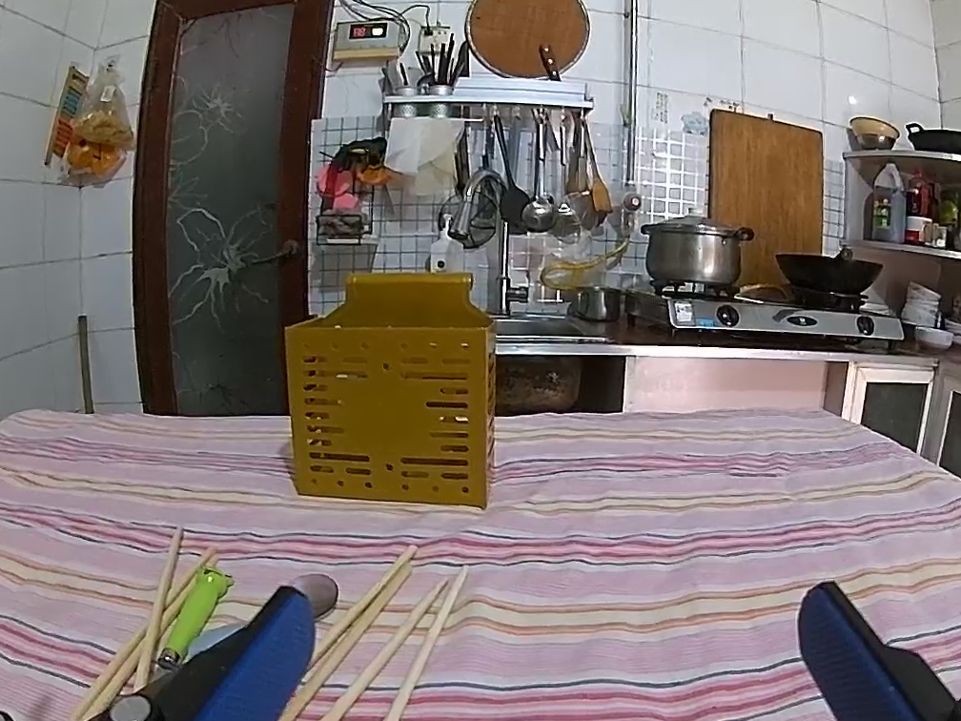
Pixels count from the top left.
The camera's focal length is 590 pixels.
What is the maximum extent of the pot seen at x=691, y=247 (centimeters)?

23.5

